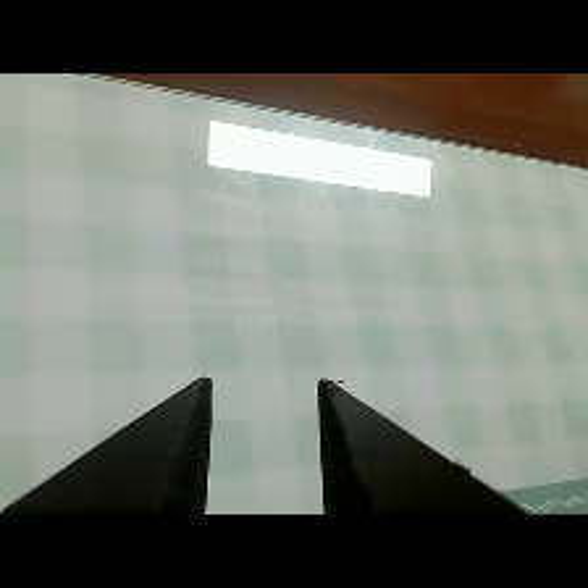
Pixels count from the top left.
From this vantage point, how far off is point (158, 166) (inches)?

20.4 in

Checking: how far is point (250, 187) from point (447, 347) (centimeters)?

23.8 cm

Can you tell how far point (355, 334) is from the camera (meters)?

0.553 m

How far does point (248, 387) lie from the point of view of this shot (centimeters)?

48.9 cm

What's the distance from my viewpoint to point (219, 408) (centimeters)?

47.2 cm

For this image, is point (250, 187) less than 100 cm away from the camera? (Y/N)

Y

